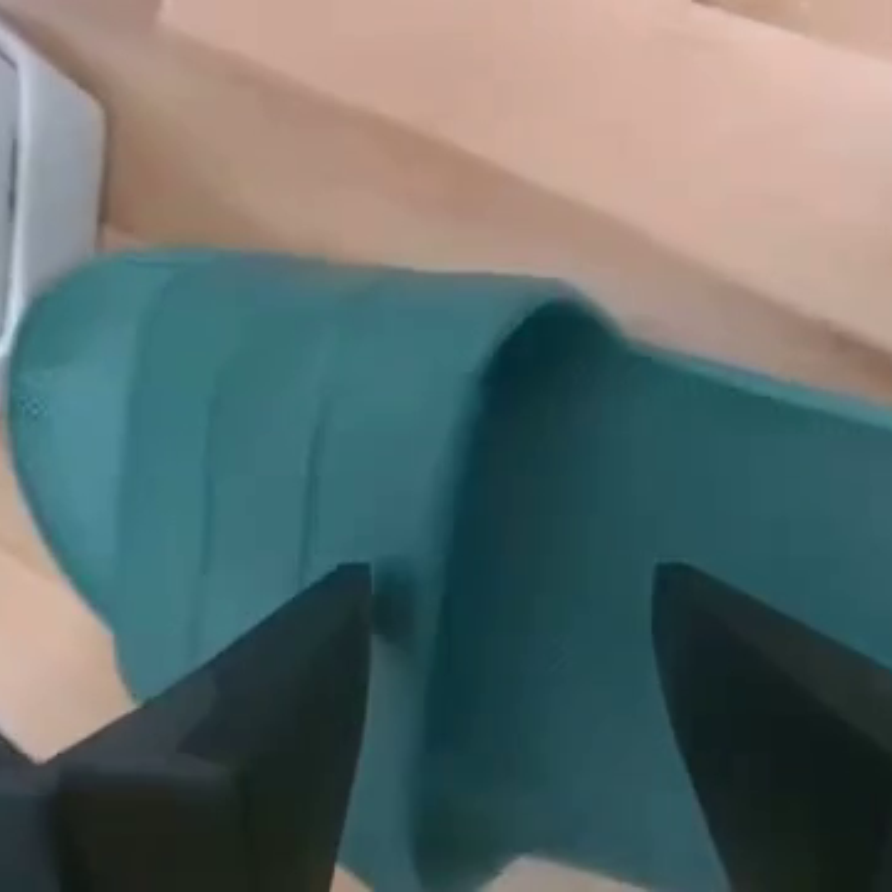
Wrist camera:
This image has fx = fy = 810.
[request] Tell me the horizontal and vertical moves to align the end effector with the teal slide. Answer in a sentence.
[reply] The offset is 36 mm to the left and 14 mm up.
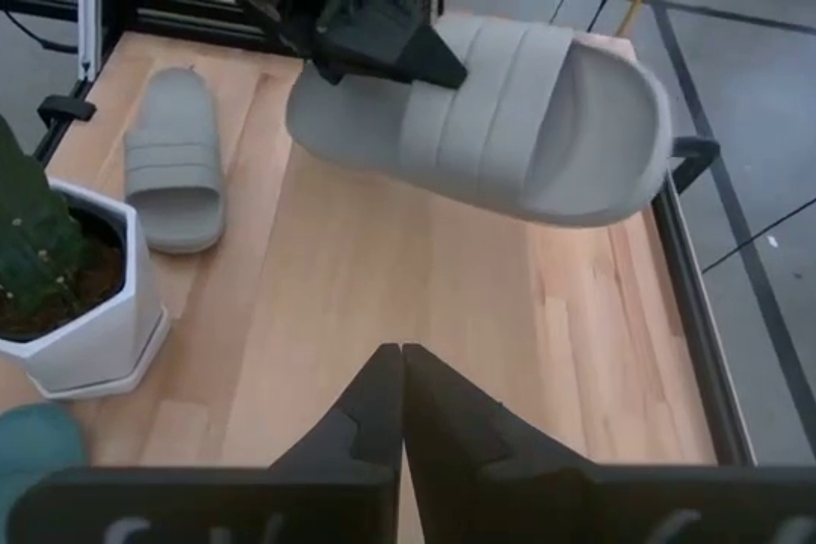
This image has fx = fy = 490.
[request] Tell me the horizontal and vertical moves to align the end effector with the white hexagonal pot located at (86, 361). Answer in a sentence.
[reply] The offset is 212 mm to the left and 130 mm down.
